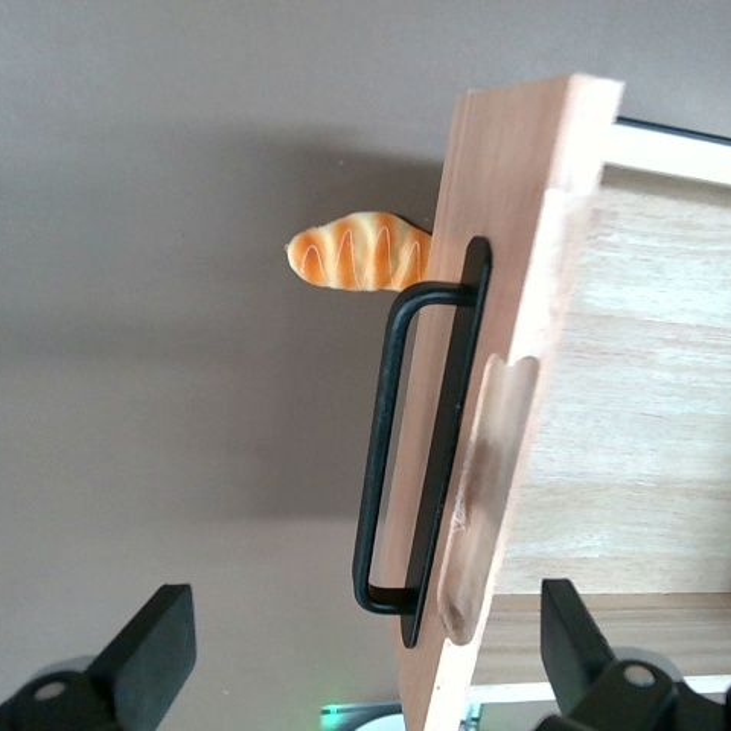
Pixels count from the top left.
How far forward must the end effector still travel before its fingertips draw even with the handle at pixel [379, 439]? Roughly is fine. -> 10 cm
Measured only along the gripper's pointing direction, how far away from the fingertips is the drawer at pixel [678, 411]? Roughly is fine. -> 19 cm
hmm, the drawer at pixel [678, 411]... left of my hand or right? -> right
